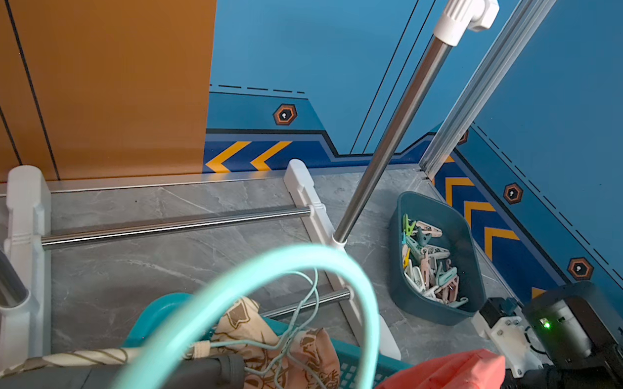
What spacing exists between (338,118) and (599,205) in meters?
0.524

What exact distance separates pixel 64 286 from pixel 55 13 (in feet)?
0.954

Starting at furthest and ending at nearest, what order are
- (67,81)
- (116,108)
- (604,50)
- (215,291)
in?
(604,50) > (116,108) > (67,81) > (215,291)

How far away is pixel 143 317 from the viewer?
0.325m

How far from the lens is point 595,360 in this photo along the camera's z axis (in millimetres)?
269

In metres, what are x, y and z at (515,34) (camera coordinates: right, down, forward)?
(0.424, -0.309, 0.667)

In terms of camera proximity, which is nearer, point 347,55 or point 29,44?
point 29,44

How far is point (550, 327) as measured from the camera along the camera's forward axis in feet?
0.969

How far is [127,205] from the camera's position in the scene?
1.769 feet

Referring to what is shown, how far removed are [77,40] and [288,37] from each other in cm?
26.3

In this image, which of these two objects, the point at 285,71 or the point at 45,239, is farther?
the point at 285,71

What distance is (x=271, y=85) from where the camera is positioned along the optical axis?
581 millimetres

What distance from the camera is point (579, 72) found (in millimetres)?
585

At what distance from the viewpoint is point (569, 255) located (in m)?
0.611

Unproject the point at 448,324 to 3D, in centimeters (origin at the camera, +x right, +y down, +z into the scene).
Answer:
(23.6, 20.9, 53.3)

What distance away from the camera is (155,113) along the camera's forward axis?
21.09 inches

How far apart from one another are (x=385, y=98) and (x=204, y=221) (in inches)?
17.18

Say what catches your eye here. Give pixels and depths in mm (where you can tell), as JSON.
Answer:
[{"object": "dark teal bin", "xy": [469, 259], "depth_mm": 605}, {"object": "teal hanger", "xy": [243, 270]}]
